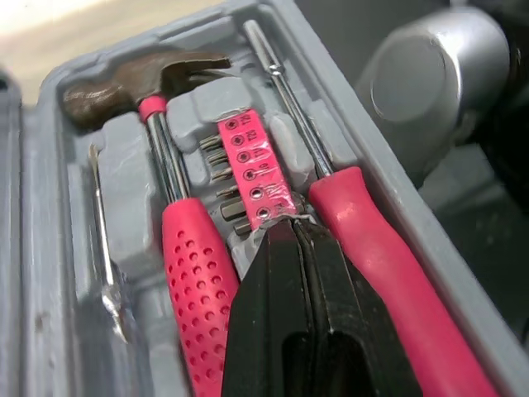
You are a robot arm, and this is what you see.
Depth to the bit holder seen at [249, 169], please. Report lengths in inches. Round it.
I'd say 4 in.
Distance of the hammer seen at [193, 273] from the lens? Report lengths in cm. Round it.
It's roughly 9 cm from the lens.
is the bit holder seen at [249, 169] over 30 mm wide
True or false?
False
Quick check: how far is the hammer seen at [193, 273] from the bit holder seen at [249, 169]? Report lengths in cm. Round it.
Close to 4 cm.
